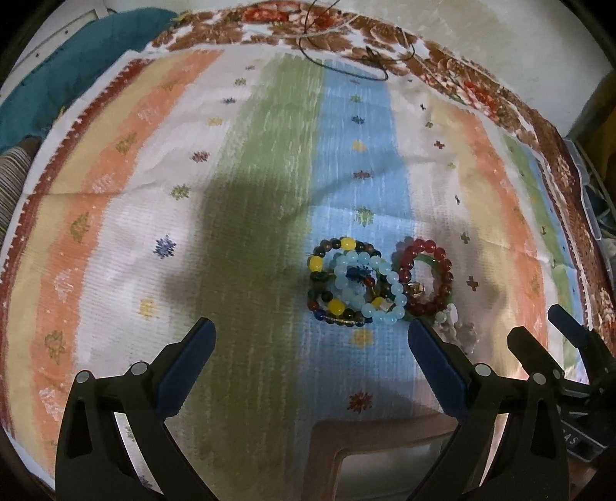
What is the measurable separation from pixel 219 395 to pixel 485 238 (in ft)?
1.16

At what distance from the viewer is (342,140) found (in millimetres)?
277

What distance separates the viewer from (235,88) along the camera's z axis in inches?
11.31

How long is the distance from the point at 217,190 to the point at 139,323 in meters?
0.15

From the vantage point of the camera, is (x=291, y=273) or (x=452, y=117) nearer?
(x=291, y=273)

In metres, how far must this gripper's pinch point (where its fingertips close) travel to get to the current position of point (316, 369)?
0.07

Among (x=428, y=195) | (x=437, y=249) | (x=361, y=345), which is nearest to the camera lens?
(x=361, y=345)

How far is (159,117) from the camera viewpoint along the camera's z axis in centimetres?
24.5

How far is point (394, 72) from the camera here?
1.358 feet

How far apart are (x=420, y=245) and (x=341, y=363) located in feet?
0.44

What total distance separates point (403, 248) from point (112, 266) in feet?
0.96

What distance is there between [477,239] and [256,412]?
314mm

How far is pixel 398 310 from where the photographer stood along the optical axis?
18.9cm

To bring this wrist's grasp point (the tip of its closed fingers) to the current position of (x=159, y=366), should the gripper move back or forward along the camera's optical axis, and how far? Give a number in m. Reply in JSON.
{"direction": "back", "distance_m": 0.065}

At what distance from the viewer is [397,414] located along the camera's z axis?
16.9 cm

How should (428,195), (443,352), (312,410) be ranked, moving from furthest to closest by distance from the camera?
(428,195)
(312,410)
(443,352)

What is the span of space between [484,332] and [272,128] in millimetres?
355

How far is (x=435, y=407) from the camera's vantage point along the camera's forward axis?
17.4 centimetres

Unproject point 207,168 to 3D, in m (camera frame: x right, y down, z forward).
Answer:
(-0.113, -0.092, 0.226)

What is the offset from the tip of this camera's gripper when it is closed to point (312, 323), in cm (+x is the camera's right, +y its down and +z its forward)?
(0.0, 2.2, 6.0)

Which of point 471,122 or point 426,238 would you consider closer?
point 426,238

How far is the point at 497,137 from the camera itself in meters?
0.42

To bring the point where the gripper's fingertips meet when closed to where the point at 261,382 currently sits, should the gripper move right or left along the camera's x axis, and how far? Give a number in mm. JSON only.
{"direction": "left", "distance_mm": 39}

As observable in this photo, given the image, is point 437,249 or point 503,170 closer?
point 437,249

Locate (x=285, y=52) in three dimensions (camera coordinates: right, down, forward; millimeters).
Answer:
(-56, -424, 364)

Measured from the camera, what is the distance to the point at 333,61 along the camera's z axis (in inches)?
14.86

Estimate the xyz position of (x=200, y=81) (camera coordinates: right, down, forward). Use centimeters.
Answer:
(-18.6, -28.8, 28.6)
